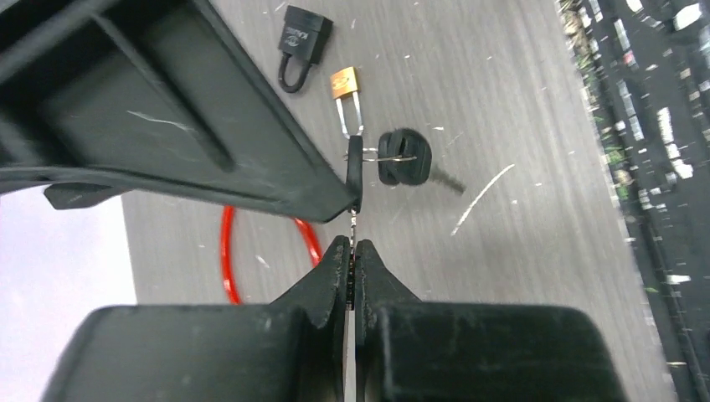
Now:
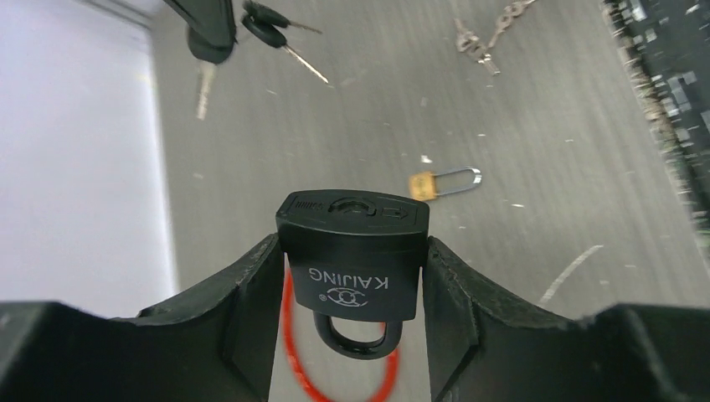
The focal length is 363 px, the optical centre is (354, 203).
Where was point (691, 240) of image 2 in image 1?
[595, 156]
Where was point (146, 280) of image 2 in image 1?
[93, 223]
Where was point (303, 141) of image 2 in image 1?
hidden
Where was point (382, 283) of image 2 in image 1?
moved
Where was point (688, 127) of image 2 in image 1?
[601, 39]
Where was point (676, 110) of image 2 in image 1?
[591, 21]
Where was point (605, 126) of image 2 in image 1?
[525, 42]
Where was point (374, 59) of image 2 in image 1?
out of view
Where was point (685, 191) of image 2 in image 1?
[595, 108]
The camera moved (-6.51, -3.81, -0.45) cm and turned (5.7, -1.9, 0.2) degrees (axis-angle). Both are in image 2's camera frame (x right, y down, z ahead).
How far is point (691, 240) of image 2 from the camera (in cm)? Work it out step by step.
Same point in image 1: (595, 156)
Lens distortion: small
With the camera's turn undone = (595, 156) rotated by (-5.7, 1.9, -0.2) degrees = (611, 191)
Disparity in x = 611 − 691 = -80 px
Pixels from centre = 611 − 354 = 257 px
Depth = (focal length × move right − pixels from centre × move ahead) / disparity = (363 × (-6.51) − 257 × (-0.45)) / (-80) = (-2363.13 − (-115.65)) / (-80) = -2247.48 / (-80) = 28.1 cm
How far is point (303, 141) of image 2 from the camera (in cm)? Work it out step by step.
Same point in image 1: hidden, so can't triangulate
Depth by eye ≈ 49.5 cm
